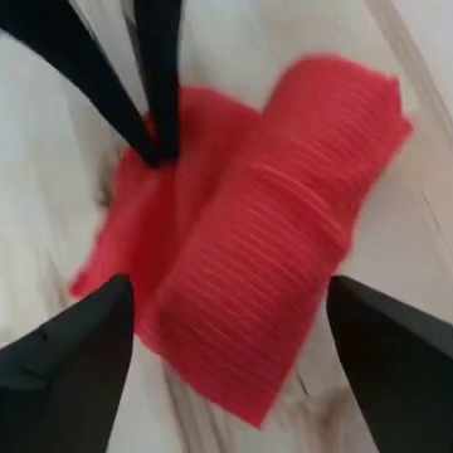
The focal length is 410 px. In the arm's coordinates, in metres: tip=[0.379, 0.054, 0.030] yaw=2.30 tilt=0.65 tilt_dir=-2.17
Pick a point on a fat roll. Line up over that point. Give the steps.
Fat roll: at (296, 227)
Where the gripper would land: (238, 293)
Offset right in the image ~ 0.016 m
Offset up in the image ~ 0.016 m
Image right, in the arm's axes = (cos(yaw), sin(yaw)) = (cos(2.30), sin(2.30)) = (-0.666, 0.746)
Image up, in the arm's axes = (-sin(yaw), cos(yaw)) = (-0.746, -0.666)
Move = offset right * image right + offset up * image up = 0.016 * (-0.666, 0.746) + 0.016 * (-0.746, -0.666) = (-0.023, 0.001) m
Target = tip + move = (0.379, 0.054) + (-0.023, 0.001) = (0.356, 0.055) m
Length of the move = sqrt((-0.023)**2 + 0.001**2) = 0.023 m
Already lined up (within 0.02 m)? 0.023 >= 0.02, so no
